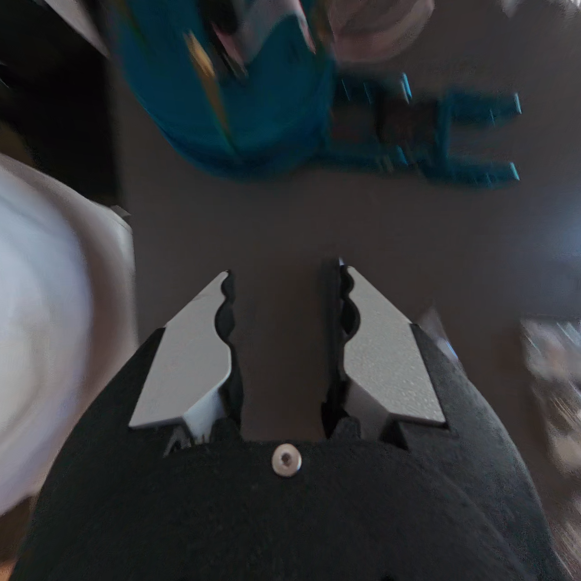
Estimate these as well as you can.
Of the two, point <576, 341> and point <466, 410>, which is closest to the camera? Tell me briefly.
Answer:
Of point <576, 341> and point <466, 410>, the camera is closer to point <466, 410>.
What distance separates the blue bracket at <440, 140> from the camera, in cm? Roughly is fine. Tell me briefly.
Answer:
The distance from the camera to the blue bracket at <440, 140> is 20 centimetres.
In this image, which is closer: point <308, 97> or point <166, 231>? Tell me briefly.
Answer:
Out of point <308, 97> and point <166, 231>, closest to the camera is point <308, 97>.
